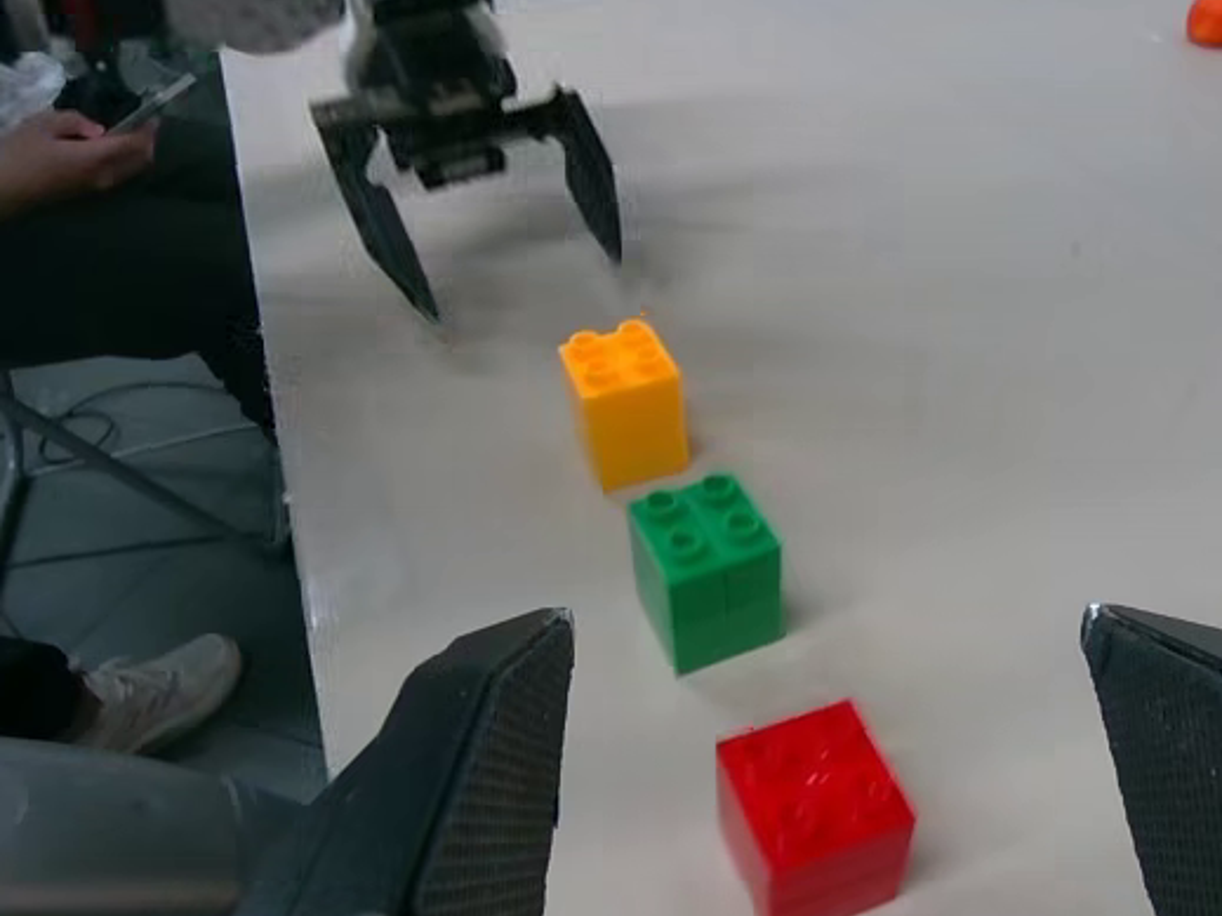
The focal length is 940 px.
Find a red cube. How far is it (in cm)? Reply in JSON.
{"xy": [811, 818], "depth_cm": 17.4}
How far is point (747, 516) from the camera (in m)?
0.23
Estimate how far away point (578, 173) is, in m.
0.37
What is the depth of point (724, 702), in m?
0.24
